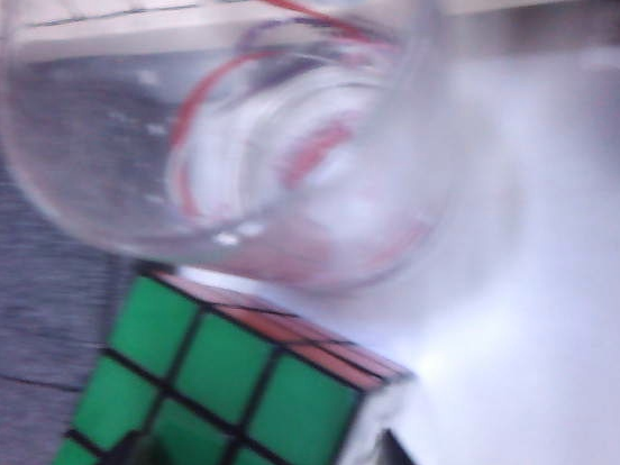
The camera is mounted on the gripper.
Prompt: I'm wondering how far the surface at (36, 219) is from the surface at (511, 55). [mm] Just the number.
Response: 159

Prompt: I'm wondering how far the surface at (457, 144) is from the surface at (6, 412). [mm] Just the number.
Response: 163

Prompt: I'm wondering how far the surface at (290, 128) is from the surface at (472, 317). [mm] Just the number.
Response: 78

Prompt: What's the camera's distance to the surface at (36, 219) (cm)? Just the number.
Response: 17.2

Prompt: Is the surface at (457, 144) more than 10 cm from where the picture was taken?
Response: yes

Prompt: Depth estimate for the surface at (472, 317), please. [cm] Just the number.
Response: 14.0

